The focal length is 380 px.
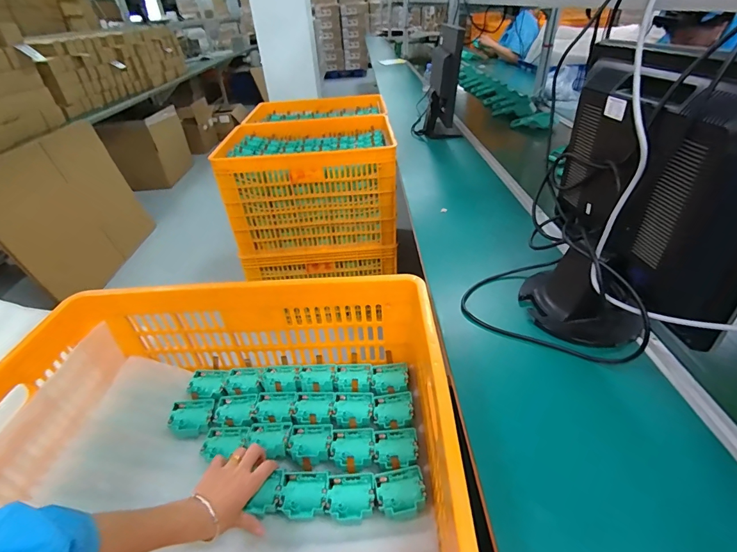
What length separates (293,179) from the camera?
1356mm

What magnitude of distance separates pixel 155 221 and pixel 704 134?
109.36 inches

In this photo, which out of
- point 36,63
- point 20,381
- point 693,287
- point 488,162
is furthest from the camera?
point 36,63

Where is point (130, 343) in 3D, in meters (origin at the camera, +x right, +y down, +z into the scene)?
(-0.488, 0.138, 0.775)

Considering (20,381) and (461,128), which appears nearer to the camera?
(20,381)

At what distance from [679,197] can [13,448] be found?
96.5 centimetres

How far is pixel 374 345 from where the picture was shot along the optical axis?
2.542 ft

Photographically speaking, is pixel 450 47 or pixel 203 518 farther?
pixel 450 47

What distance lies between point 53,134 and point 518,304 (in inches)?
93.57

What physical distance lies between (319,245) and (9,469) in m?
1.12

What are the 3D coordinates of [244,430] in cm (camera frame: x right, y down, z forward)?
(-22.6, 28.1, 68.5)

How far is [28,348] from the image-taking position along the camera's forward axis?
1.950 ft

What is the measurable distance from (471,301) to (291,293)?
1.115 ft

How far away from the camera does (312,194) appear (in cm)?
140.8

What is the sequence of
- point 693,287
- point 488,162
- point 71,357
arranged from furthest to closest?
point 488,162
point 71,357
point 693,287

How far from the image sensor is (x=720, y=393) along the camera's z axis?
66.7 centimetres

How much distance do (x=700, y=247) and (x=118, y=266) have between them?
9.216 ft

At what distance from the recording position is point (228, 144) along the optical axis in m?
1.45

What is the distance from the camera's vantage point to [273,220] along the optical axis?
147.3cm

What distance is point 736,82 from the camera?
381 mm

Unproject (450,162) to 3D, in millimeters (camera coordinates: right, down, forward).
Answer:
(308, -429, 1412)

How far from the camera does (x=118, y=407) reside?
71.7 centimetres

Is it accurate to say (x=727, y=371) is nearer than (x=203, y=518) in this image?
No
